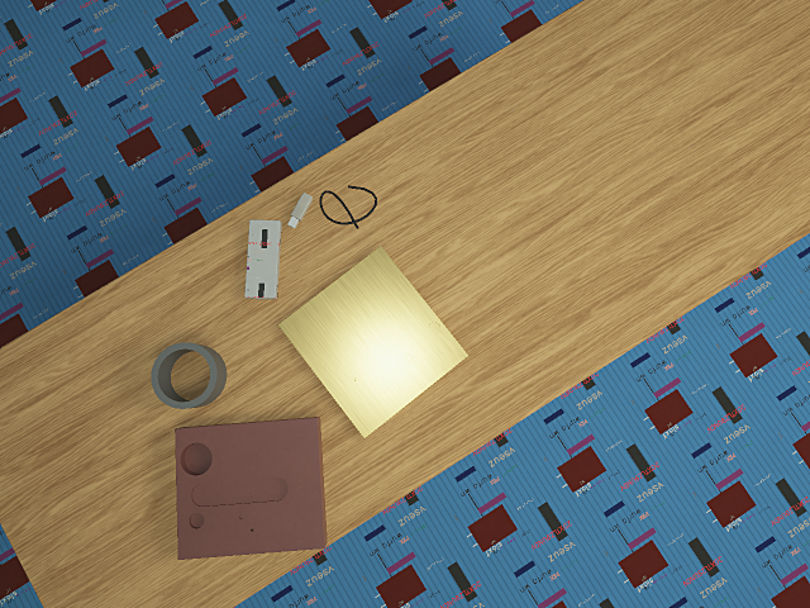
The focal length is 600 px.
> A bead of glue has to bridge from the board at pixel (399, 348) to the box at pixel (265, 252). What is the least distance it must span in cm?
about 3.4 centimeters
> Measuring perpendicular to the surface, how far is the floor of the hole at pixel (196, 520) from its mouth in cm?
about 0.7 centimeters
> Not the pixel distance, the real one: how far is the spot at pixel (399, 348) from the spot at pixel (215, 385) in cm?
about 27.3 centimeters
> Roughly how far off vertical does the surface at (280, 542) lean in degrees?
about 90°
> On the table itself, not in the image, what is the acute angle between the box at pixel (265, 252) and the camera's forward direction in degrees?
about 3°
